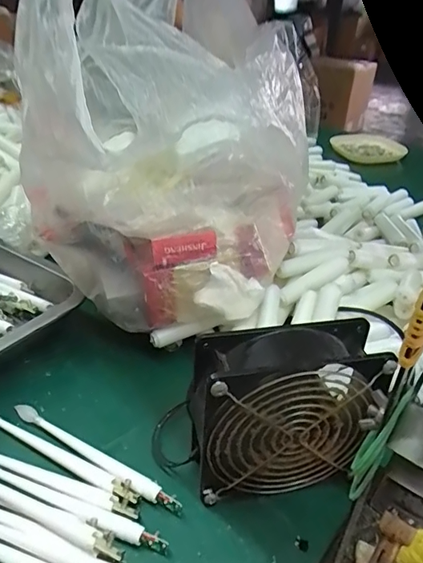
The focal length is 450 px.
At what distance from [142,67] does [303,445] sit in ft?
0.84

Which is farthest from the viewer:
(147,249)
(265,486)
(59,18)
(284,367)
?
(147,249)

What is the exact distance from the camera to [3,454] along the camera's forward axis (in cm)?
32.5

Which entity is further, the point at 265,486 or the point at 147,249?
the point at 147,249

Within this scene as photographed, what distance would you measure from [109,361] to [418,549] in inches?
10.69

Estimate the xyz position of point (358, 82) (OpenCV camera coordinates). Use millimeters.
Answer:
(761, -1030, 2333)

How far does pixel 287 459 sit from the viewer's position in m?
0.29

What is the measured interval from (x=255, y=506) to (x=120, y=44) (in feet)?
1.00

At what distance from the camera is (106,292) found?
0.39 m

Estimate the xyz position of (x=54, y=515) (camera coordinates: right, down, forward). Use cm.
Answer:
(-10.0, 14.9, 28.6)

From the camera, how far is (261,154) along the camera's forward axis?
36.4 cm

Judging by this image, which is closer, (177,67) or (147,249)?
(177,67)

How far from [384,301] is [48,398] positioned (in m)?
0.33

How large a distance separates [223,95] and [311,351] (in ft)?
0.56

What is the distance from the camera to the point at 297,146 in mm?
404

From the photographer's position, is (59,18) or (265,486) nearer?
(59,18)

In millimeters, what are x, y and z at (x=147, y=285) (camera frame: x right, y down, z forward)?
(-53, 4, 367)

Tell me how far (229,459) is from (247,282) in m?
0.16

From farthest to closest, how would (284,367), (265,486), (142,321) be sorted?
(142,321)
(265,486)
(284,367)

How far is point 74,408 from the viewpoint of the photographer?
37.4 centimetres

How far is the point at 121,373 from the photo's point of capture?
0.40 m

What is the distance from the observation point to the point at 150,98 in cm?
26.9

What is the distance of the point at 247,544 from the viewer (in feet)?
0.95
